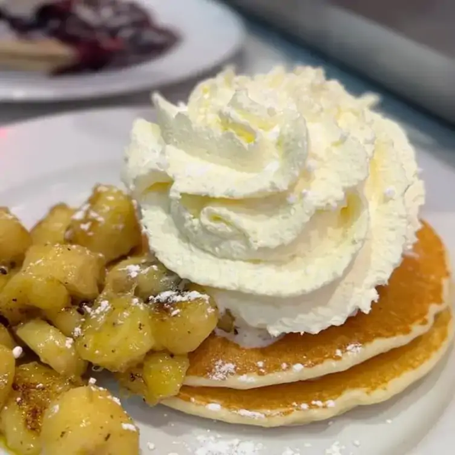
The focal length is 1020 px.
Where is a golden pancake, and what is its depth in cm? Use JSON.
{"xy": [323, 388], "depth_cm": 36.4}
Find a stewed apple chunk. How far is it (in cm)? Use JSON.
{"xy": [68, 267], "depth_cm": 35.9}
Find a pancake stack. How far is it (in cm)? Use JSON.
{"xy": [330, 355], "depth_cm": 35.9}
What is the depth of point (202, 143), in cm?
37.2
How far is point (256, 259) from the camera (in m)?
0.358
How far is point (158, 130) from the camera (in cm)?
39.4
